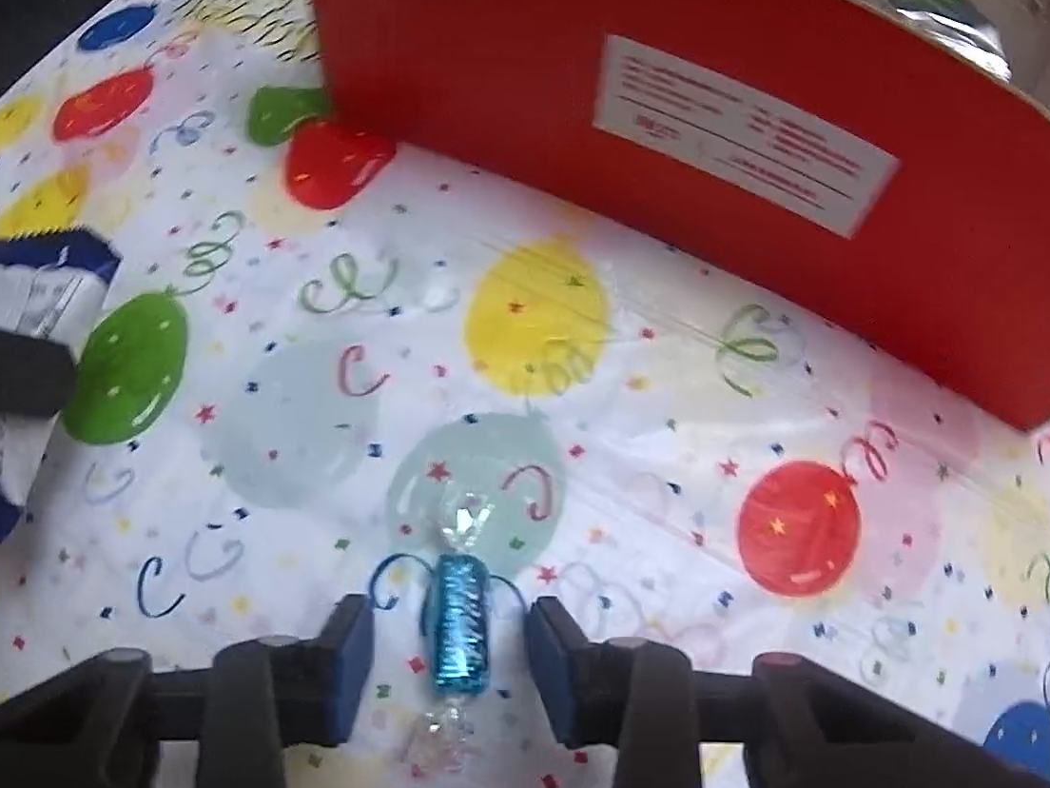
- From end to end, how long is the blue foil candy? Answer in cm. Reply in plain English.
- The estimate for the length of the blue foil candy is 3.4 centimetres.
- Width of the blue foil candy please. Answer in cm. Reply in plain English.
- Width-wise, the blue foil candy comes in at 1.6 centimetres.
